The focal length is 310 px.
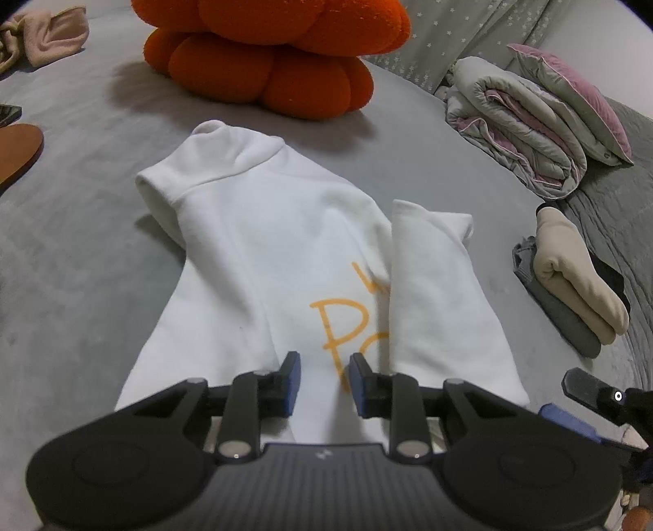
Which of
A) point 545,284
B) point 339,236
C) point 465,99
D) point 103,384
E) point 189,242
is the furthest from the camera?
point 465,99

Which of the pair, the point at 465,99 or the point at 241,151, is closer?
the point at 241,151

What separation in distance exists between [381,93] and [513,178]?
436mm

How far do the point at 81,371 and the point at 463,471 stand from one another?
6.03 inches

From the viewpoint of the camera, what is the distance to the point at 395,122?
0.50 metres

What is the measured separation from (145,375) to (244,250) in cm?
8.2

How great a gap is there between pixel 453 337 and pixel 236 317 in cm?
11.1

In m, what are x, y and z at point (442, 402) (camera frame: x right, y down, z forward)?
(0.039, 0.039, 0.091)

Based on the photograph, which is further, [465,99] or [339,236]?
[465,99]

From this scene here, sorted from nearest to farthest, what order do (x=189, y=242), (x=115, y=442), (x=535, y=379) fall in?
1. (x=115, y=442)
2. (x=189, y=242)
3. (x=535, y=379)

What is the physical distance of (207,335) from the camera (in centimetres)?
13.6

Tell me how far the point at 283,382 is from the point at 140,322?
85 mm

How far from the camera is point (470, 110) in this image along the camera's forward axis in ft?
2.33

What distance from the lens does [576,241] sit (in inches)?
12.14

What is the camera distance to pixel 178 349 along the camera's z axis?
128 mm

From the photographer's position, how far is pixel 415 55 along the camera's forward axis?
1434 mm

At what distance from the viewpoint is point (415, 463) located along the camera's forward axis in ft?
0.18

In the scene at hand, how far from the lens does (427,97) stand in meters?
0.91

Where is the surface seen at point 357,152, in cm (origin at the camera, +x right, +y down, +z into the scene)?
(4.1, -16.3, 34.6)

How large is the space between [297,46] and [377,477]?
1.193ft

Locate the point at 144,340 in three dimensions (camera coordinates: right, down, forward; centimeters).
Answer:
(-8.8, 2.7, 12.9)

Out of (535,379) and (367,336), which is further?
(535,379)

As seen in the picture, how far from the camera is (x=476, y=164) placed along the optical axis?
582mm
